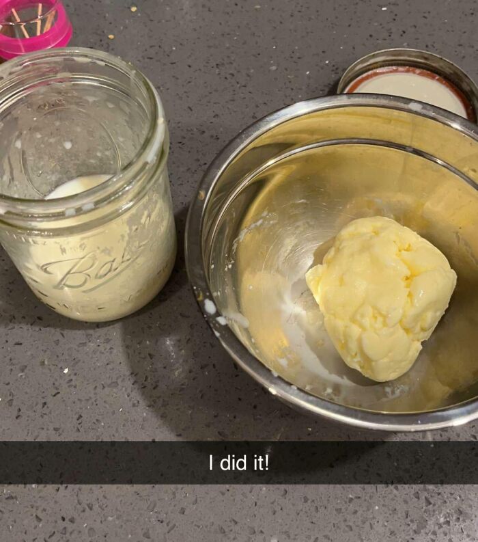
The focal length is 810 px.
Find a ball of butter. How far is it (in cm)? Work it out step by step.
Position in the image: (382, 294)
Endpoints: (379, 381), (382, 217)
Size in pixels = √((382 - 379)² + (381 - 217)²) = 164 px
Real size ≈ 8.6 cm
Distance from the camera = focal length · real size / size in pixels = 810 · 8.6 / 164 = 42.5 cm
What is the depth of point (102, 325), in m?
0.451
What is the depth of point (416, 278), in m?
0.420
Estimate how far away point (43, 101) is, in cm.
41.5
